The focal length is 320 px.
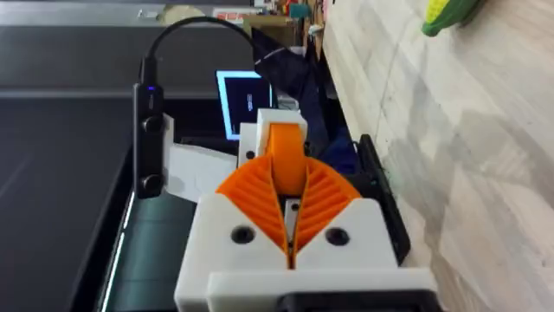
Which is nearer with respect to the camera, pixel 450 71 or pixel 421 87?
pixel 450 71

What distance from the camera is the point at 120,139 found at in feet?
9.311

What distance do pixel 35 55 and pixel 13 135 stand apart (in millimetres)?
728

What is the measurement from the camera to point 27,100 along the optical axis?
118.15 inches

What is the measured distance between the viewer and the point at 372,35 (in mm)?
478

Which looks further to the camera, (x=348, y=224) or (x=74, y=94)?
(x=74, y=94)

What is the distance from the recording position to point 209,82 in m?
2.883

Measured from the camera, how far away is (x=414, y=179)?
0.360 metres

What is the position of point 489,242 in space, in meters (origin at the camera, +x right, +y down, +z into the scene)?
(0.162, 0.070, 0.245)

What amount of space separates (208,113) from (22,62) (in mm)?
1641

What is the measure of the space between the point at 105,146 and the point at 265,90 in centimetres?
175.4

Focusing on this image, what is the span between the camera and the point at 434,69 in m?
0.315

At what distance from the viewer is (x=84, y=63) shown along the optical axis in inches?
108.63

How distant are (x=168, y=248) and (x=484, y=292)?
3.564 meters

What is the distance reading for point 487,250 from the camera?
0.247 metres

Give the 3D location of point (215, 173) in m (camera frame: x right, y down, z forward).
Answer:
(-0.064, 0.022, 0.311)

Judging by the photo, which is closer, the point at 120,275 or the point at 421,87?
the point at 421,87

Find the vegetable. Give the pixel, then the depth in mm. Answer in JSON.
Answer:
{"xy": [450, 13], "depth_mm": 254}
